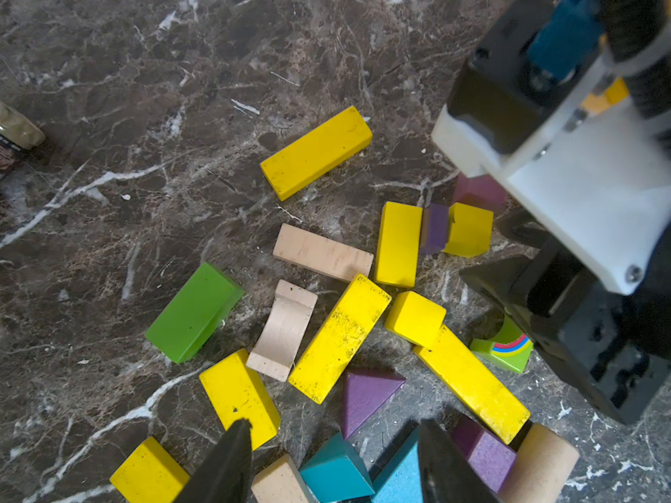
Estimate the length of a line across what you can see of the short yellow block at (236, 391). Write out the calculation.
Physical size ≈ 5.8 cm
Edge pixels: (220, 361), (263, 443)
Apparent size = √((263 − 220)² + (443 − 361)²) = 93 px
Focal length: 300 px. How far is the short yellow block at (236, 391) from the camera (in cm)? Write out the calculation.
Depth = focal length × physical size ÷ apparent size = 300 × 5.8 ÷ 93 = 18.7 cm
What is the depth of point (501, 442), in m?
0.207
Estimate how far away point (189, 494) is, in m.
0.065
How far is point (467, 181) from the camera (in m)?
0.232
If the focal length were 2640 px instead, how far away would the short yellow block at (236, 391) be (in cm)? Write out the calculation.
Depth = focal length × physical size ÷ apparent size = 2640 × 5.8 ÷ 93 = 164.6 cm
